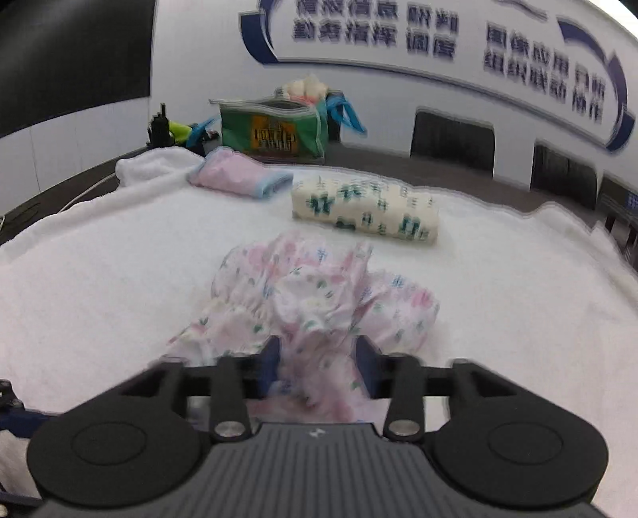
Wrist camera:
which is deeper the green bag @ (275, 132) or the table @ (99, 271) I think the green bag.
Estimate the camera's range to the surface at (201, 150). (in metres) About 0.739 m.
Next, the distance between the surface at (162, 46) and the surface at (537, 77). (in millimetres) Approximately 3297 mm.
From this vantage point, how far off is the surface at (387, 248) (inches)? Estimated at 14.0 in.
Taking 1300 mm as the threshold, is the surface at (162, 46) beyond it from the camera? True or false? True
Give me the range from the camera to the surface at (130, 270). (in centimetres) 27.6 cm from the camera.
